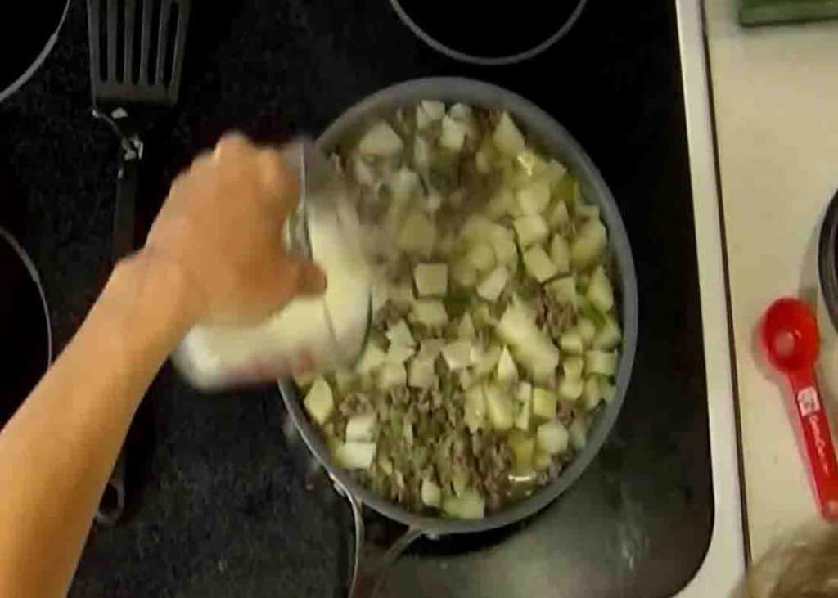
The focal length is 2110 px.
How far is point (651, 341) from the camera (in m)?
1.384
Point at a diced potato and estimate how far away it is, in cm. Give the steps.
Pixel: (527, 340)
Edge pixels: (504, 312), (551, 368)
Size in pixels = sqrt((551 - 504)^2 + (368 - 312)^2) = 73 px
Actual size ≈ 4.6 cm
Distance from the camera = focal length * actual size / size in pixels = 2110 * 4.6 / 73 = 133.0 cm
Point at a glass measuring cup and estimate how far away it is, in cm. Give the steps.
Pixel: (303, 316)
Edge pixels: (245, 382), (346, 189)
Size in pixels = sqrt((346 - 245)^2 + (382 - 189)^2) = 218 px
Actual size ≈ 13.0 cm
Distance from the camera = focal length * actual size / size in pixels = 2110 * 13.0 / 218 = 125.8 cm
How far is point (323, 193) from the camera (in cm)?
126.4
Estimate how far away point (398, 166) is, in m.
1.346
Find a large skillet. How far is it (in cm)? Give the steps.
Pixel: (627, 300)
Edge pixels: (367, 593), (514, 95)
Size in pixels = sqrt((514 - 367)^2 + (593 - 95)^2) = 519 px
Actual size ≈ 32.7 cm
Distance from the camera = focal length * actual size / size in pixels = 2110 * 32.7 / 519 = 132.9 cm
